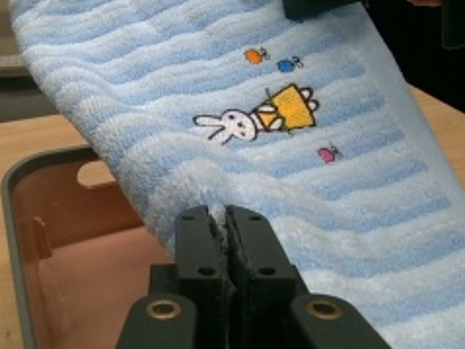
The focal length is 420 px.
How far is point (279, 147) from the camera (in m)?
0.177
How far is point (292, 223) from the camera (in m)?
0.150
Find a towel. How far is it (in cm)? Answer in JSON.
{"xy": [238, 106], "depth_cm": 18.6}
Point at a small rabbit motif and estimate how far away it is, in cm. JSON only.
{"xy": [283, 114], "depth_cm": 18.4}
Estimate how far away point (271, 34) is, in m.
0.200
